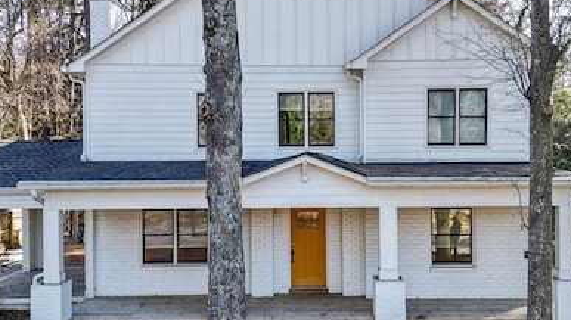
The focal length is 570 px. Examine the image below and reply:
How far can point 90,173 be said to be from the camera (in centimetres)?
1151

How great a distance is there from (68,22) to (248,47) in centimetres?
1405

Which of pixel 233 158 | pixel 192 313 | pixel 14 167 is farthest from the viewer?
pixel 14 167

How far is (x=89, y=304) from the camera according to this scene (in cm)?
1209

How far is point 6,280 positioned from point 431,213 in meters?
10.7

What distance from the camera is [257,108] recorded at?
12811mm

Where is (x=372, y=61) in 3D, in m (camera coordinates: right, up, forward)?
(1.88, 2.13, 12.05)

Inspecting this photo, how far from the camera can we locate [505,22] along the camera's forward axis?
455 inches

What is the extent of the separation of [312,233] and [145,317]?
12.9ft

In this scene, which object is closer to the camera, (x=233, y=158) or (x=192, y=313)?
(x=233, y=158)

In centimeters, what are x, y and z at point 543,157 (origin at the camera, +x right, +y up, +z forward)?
(381, 4, 813)

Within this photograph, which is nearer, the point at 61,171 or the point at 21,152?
the point at 61,171

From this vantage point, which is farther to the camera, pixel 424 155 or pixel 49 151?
pixel 49 151

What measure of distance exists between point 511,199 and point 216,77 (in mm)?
6459

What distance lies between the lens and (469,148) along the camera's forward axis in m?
12.1

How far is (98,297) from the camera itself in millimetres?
12746

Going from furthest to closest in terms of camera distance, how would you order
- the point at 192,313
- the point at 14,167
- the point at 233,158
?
the point at 14,167 > the point at 192,313 > the point at 233,158

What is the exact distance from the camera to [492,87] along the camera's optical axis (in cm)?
1201

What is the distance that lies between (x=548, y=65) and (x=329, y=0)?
5.90m

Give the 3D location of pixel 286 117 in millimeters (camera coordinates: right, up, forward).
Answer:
(46, 977, 12893)

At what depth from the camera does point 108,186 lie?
10.7m

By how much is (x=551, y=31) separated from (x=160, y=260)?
9258 millimetres

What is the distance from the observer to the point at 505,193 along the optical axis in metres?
10.4
